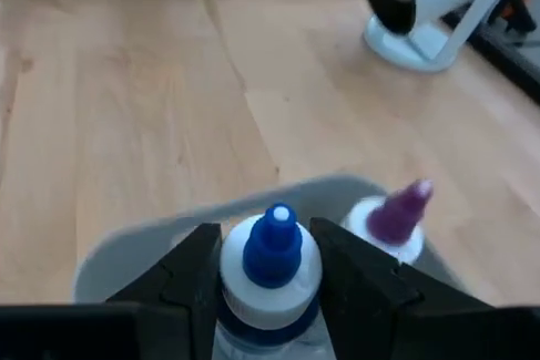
Question: To bring the purple-tipped bottle at (396, 217) toward the blue-capped bottle at (270, 256), should the gripper drag it leftward in the image?
Answer: yes

Question: Keeping the blue-capped bottle at (270, 256) visible while masking the purple-tipped bottle at (396, 217), from which side of the image should a card slide in: left or right?
Answer: right

